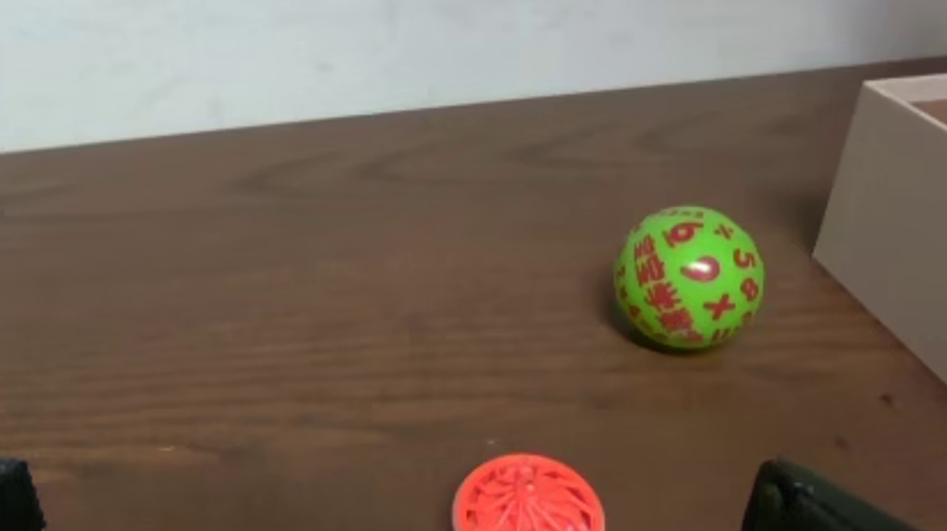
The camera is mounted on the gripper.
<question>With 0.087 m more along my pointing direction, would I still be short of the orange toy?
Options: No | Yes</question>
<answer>Yes</answer>
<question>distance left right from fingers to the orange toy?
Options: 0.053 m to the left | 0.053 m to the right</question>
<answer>0.053 m to the right</answer>
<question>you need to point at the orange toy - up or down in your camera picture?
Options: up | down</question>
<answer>down</answer>
